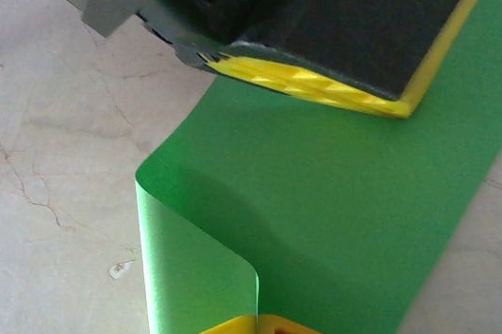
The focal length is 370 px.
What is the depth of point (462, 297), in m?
0.099
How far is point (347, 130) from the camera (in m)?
0.118
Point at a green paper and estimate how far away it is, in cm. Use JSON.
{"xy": [342, 204], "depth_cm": 11.3}
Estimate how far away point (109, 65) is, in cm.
16.5
